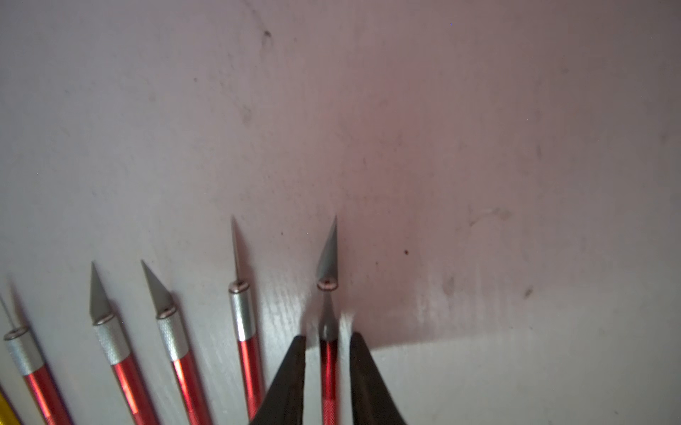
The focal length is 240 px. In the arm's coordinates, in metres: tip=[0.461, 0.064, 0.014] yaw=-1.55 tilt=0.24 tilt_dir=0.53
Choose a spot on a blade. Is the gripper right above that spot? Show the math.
Blade: pixel (161, 297)
Going straight down, the gripper lands at: (330, 344)
Gap right in the picture ≈ -0.072 m
Gap up in the picture ≈ 0.014 m
Picture right, in the arm's axes = (cos(yaw), sin(yaw)) = (cos(-1.55), sin(-1.55)) = (0.021, -1.000)
Picture up, in the arm's axes = (-sin(yaw), cos(yaw)) = (1.000, 0.021)
Move = gap right × picture right + gap up × picture up = -0.072 × (0.021, -1.000) + 0.014 × (1.000, 0.021) = (0.012, 0.072) m
Goal = tip + move = (0.461, 0.064) + (0.012, 0.072) = (0.473, 0.136) m
Length of the move = √(0.012² + 0.072²) = 0.073 m
Lined up (within 0.02 m)? 0.073 ≥ 0.02, so no
